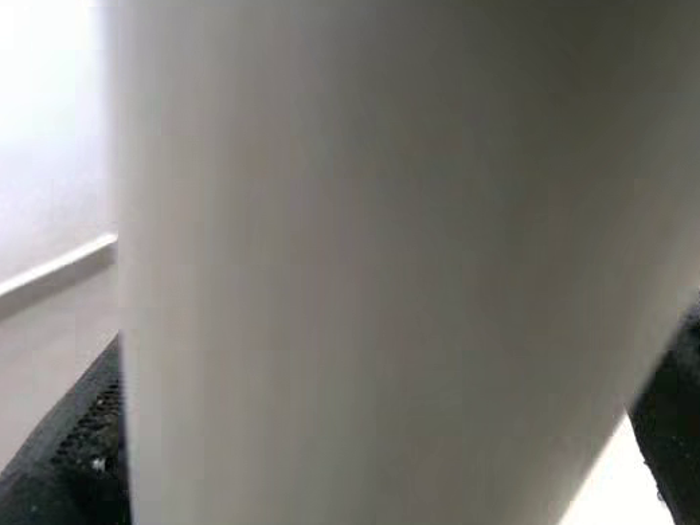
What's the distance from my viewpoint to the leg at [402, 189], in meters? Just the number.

0.037

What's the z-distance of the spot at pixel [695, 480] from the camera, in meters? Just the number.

0.068

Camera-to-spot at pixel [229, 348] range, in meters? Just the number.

0.048

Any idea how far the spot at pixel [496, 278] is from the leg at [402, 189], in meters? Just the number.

0.010

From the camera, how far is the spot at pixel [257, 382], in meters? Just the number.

0.047

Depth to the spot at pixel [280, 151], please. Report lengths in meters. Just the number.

0.040

